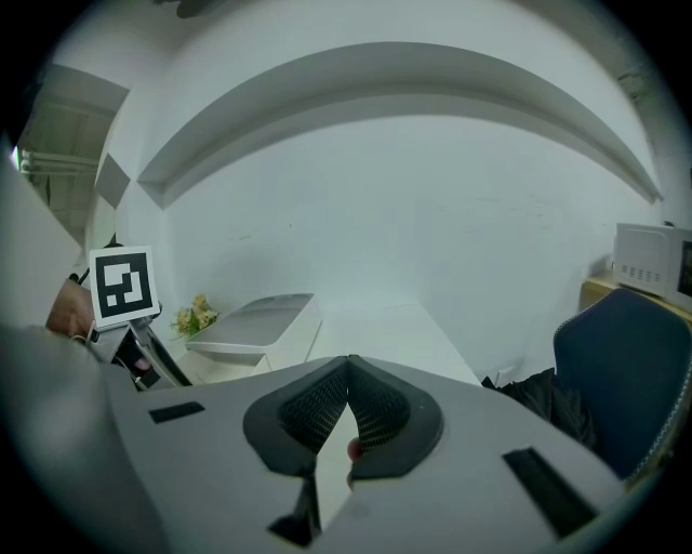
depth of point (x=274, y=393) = 6cm
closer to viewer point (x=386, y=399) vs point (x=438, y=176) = Point (x=386, y=399)
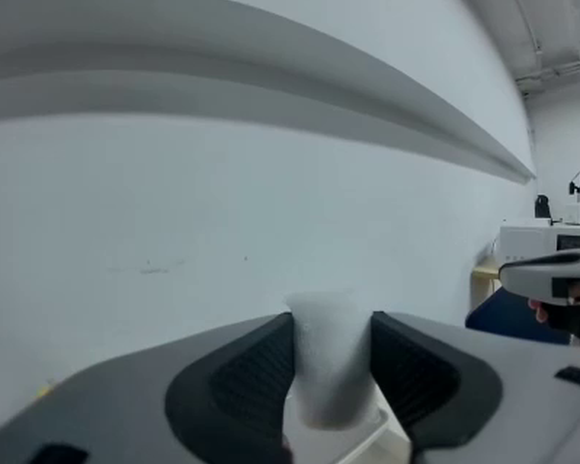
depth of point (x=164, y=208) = 38cm
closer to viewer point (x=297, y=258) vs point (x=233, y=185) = Point (x=233, y=185)
